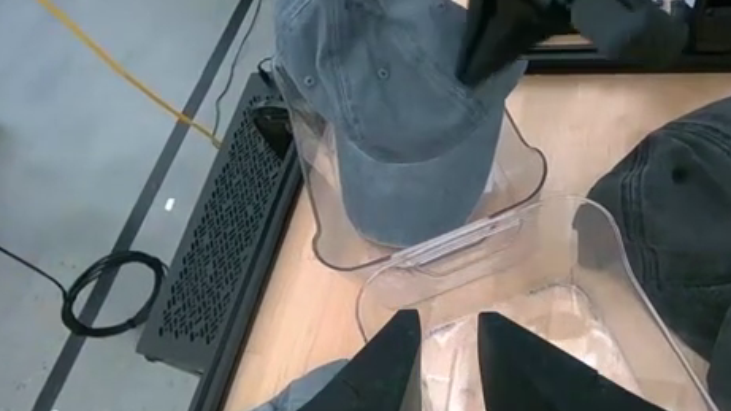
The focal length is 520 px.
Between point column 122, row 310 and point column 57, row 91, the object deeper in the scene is point column 57, row 91.
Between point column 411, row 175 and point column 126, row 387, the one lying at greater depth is point column 126, row 387.
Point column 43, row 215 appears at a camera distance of 2.04 m.
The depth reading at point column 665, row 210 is 0.33 m.
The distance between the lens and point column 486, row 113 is 0.35 m.
